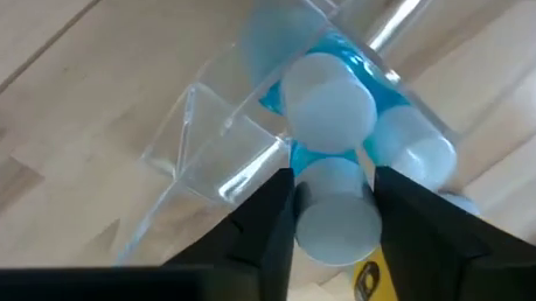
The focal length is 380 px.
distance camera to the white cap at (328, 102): 9.9 centimeters.
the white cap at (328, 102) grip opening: 3.0 centimeters.
